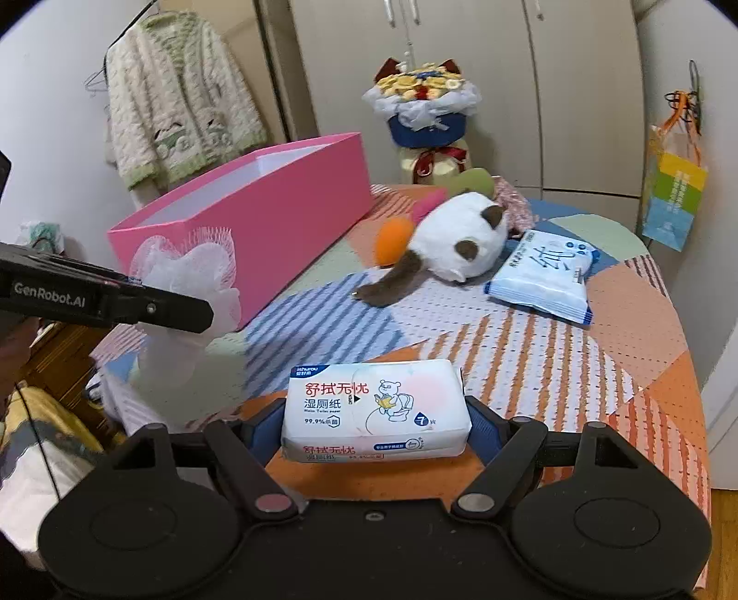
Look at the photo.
depth order the box at pixel <277, 221> vs the puff at pixel <194, 272> - farther: The box.
depth order the cardigan at pixel <180, 101> vs the spot at pixel <419, 253> - farther: The cardigan at pixel <180, 101>.
depth order the spot at pixel <385, 197> vs the white wet-wipe pack at pixel <375, 408> - farther: The spot at pixel <385, 197>.
depth order the spot at pixel <515, 358> vs the spot at pixel <327, 400> - farther: The spot at pixel <515, 358>.
depth order the spot at pixel <108, 217> vs the spot at pixel <376, 135> - farther: The spot at pixel <108, 217>.
the spot at pixel <419, 253> to the cardigan at pixel <180, 101> dist: 1.08 m.
camera-to-spot at pixel <336, 369> distance: 0.14 m.
the box at pixel <277, 221> ↔ the puff at pixel <194, 272> distance: 0.15 m.
